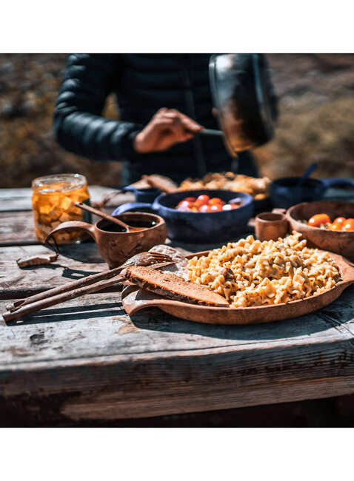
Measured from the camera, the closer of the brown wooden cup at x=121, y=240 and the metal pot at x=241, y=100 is the brown wooden cup.
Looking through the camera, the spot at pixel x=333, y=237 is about 94.1 cm away.
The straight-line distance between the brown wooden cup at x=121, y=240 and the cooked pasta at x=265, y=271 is 20.5 cm.
